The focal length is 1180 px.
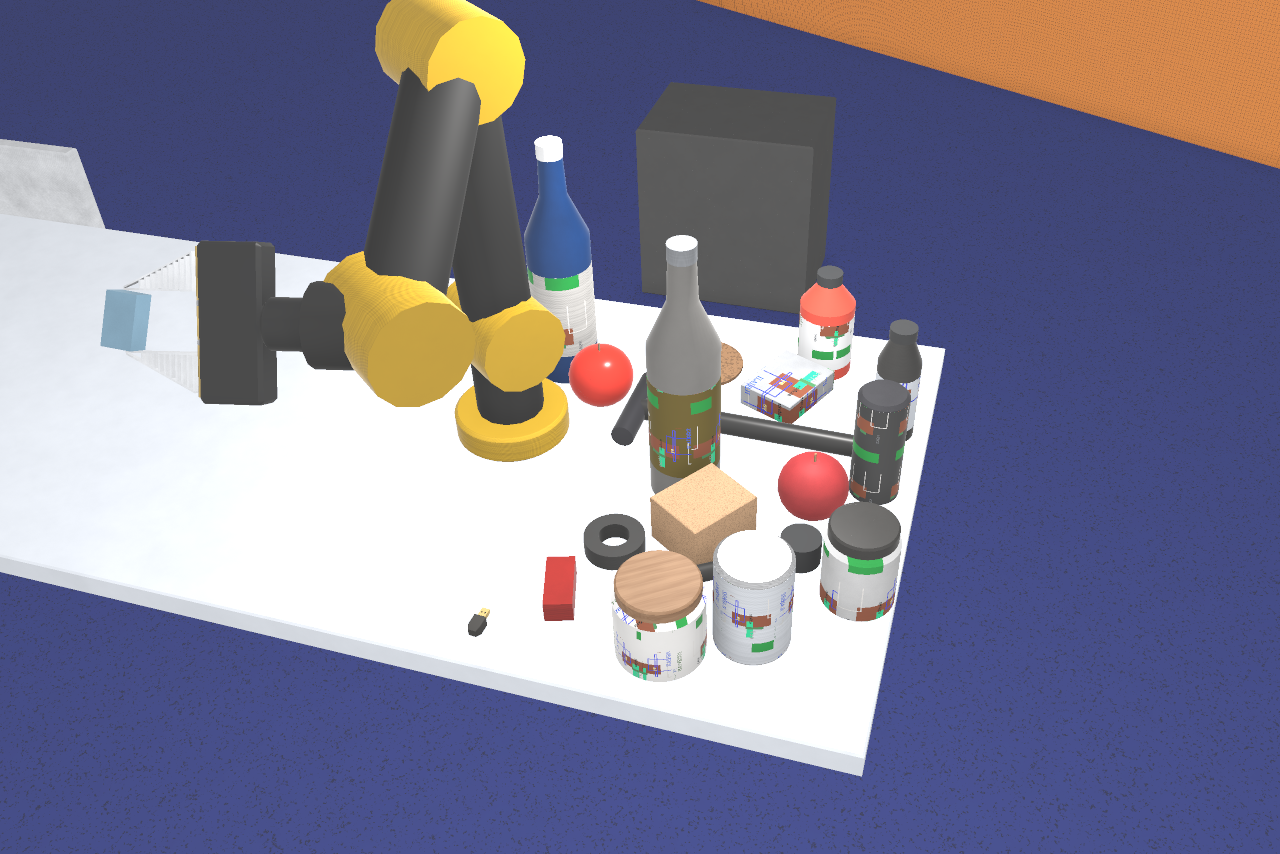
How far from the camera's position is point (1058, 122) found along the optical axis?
374.3cm

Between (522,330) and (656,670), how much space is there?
0.392 metres

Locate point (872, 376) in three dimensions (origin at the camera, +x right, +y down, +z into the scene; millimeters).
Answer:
(283, -61, 1438)

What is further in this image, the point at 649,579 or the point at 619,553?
the point at 619,553

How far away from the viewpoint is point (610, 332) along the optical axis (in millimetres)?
1532

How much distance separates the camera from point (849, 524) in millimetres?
1098

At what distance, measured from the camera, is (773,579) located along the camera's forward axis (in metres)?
1.032

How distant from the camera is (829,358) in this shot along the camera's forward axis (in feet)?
4.636

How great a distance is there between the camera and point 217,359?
3.352ft

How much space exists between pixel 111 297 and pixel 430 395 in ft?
0.968

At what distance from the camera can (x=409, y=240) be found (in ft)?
3.288

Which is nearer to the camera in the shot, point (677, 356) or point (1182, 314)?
point (677, 356)

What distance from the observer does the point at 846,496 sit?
4.010 ft

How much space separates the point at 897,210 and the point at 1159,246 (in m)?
0.695

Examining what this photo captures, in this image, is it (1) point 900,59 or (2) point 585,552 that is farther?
(1) point 900,59

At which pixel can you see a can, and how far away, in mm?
(753, 596), 1035 mm

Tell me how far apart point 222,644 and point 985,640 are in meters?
1.389

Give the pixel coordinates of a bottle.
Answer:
[827, 322]

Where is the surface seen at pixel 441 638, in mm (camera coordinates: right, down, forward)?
(-191, 203, 1138)
